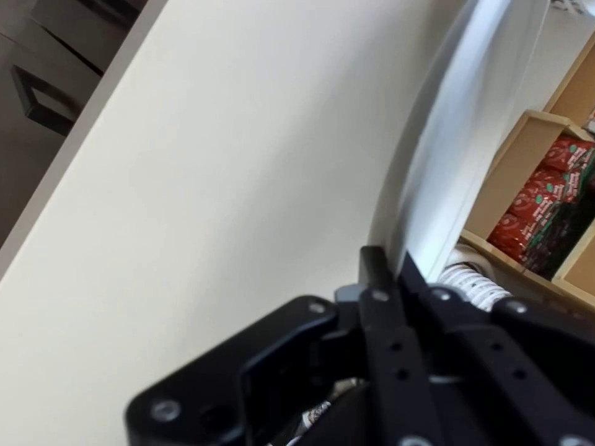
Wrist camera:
Find the distance between the pale bench near (178, 217) and the camera. (Unit: inches)
Around 13.6 in.

Can you tell me which is farther away, the point at (46, 337) or the point at (310, 218)?
The point at (310, 218).

Who's farther from the camera here, the point at (542, 69) or the point at (82, 25)?
The point at (82, 25).

If I'm looking through this camera, how far away is the point at (360, 170) in inches?
Around 16.7 in.

